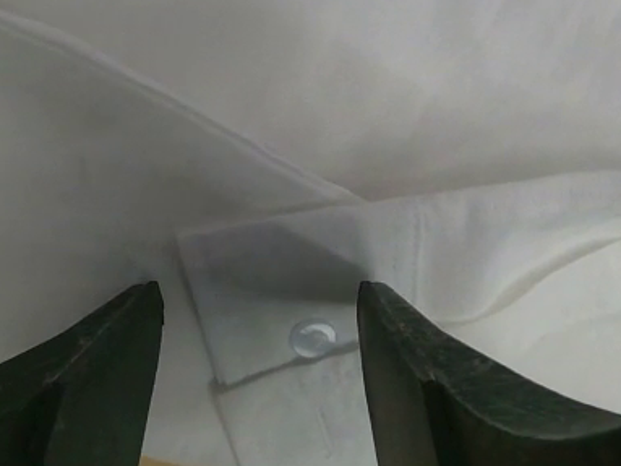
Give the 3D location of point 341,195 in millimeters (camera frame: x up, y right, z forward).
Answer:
(9, 7, 150)

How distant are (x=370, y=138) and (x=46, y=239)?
75mm

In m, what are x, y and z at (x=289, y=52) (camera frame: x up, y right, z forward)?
(0.038, -0.005, 0.133)

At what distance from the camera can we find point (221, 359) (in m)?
0.158

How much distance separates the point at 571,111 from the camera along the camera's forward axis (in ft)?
0.529

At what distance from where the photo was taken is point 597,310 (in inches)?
7.57

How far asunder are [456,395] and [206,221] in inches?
3.05

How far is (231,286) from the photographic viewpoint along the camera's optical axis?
0.150 meters

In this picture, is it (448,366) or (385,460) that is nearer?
(448,366)

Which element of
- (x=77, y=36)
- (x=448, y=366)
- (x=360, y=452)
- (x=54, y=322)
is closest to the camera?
(x=448, y=366)

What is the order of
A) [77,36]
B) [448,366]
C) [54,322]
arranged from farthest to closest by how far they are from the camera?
[54,322] → [77,36] → [448,366]

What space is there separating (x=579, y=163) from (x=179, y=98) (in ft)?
0.346

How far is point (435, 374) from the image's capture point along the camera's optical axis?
9.1 cm

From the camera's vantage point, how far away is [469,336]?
180 mm

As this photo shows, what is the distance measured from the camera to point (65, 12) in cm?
11.6

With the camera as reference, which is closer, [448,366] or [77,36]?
[448,366]

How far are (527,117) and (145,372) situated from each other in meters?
0.109

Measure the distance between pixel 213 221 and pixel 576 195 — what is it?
9.8cm

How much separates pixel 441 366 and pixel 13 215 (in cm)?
9.0

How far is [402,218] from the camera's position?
0.517 ft

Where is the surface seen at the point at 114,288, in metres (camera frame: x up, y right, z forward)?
(-0.012, -0.044, 0.142)

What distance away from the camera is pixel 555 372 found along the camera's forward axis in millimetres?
198

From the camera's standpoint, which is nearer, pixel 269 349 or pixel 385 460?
pixel 385 460
